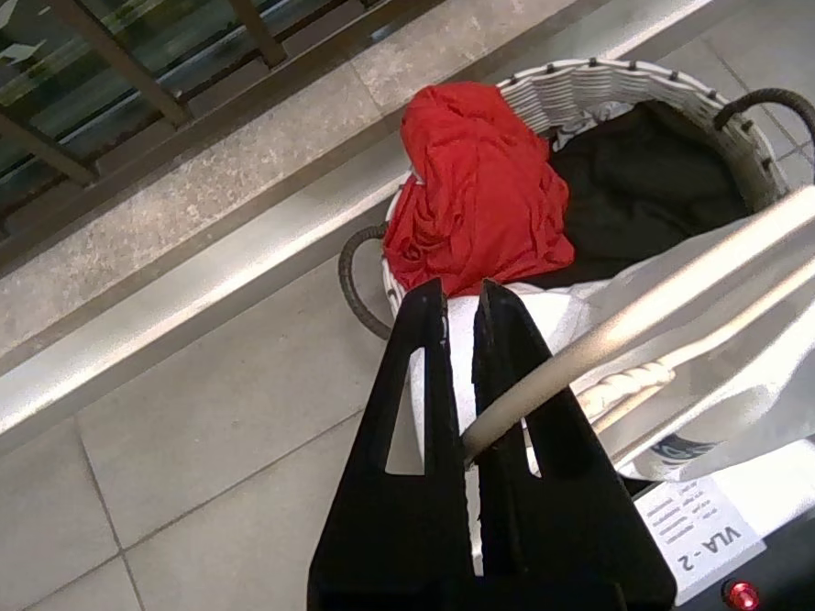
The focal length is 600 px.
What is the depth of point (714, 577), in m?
0.57
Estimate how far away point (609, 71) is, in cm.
59.3
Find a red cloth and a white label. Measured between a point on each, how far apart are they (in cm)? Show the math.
Red cloth: at (474, 229), depth ≈ 55.8 cm
White label: at (706, 538), depth ≈ 57.4 cm
Difference across the image ≈ 37.3 cm
Depth difference = 57.4 - 55.8 = 1.6 cm
Straight-line distance = sqrt(difference across the image^2 + depth difference^2) = sqrt(37.3^2 + 1.6^2) = 37.3 cm
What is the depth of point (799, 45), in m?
0.89
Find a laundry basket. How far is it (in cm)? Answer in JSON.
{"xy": [556, 94], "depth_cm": 63.8}
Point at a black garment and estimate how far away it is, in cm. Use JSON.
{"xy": [645, 174], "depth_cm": 56.7}
